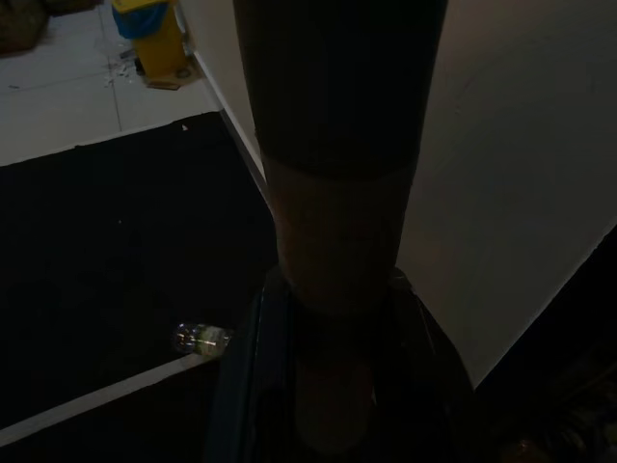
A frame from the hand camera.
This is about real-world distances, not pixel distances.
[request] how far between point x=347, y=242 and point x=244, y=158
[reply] Looks like 98cm.
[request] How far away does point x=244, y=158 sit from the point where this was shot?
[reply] It's 101cm away.
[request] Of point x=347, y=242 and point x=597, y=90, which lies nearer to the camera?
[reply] Pretty sure it's point x=347, y=242.
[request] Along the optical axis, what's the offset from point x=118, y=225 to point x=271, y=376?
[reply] Something like -83cm.
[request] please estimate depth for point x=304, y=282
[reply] The depth is 7cm.
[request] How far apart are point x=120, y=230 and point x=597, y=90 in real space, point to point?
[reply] About 90cm, straight-line.
